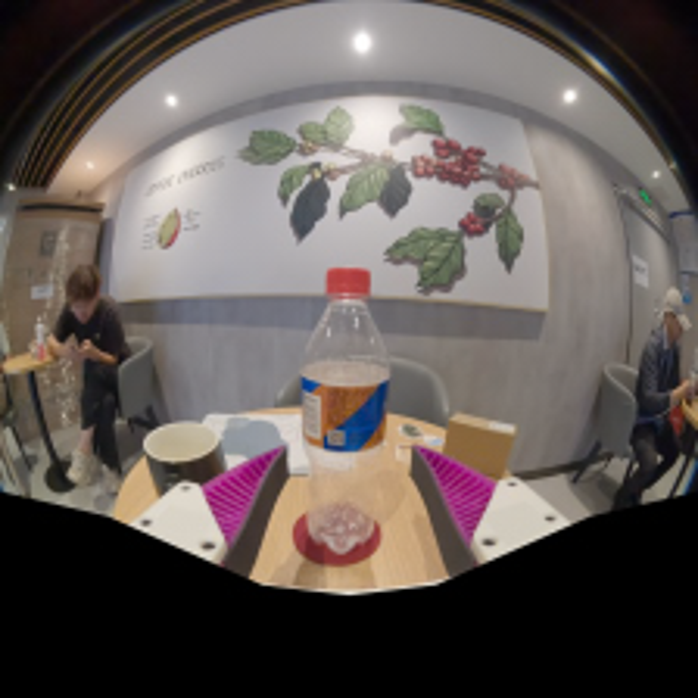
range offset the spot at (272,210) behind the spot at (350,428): 1066 mm
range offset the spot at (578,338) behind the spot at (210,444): 926 mm
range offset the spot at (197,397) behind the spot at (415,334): 290 mm
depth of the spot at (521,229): 1075 mm
